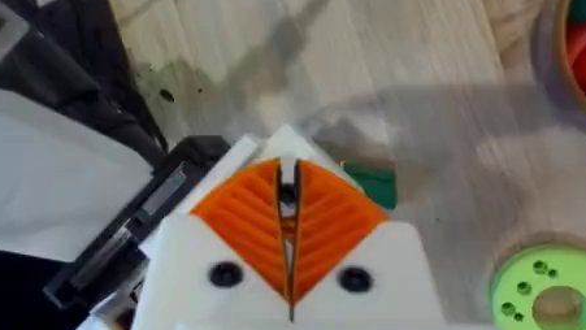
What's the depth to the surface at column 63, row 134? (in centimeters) 16.9cm
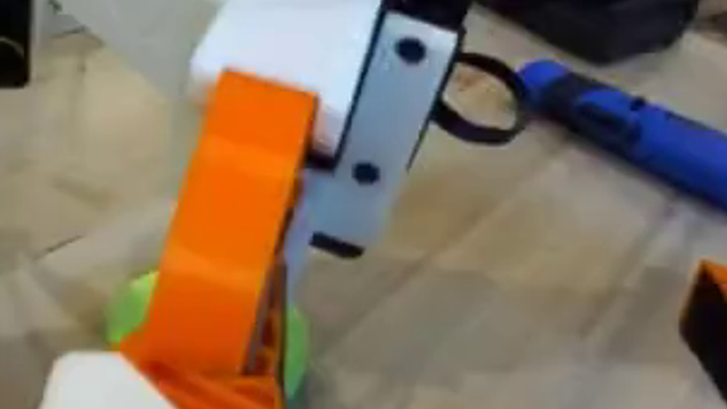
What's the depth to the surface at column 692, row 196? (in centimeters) 64.5cm
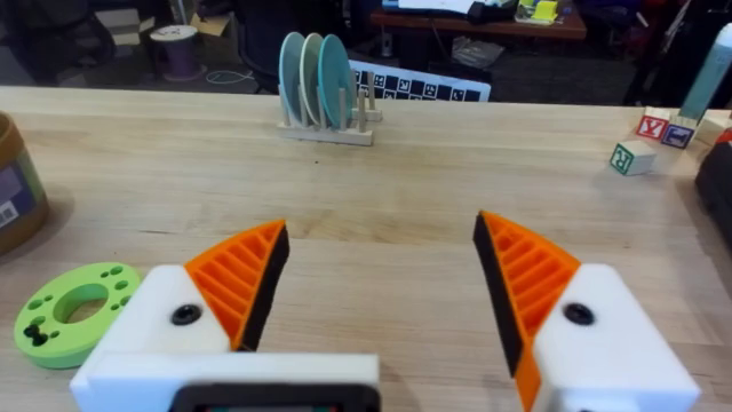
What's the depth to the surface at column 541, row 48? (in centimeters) 317.5cm
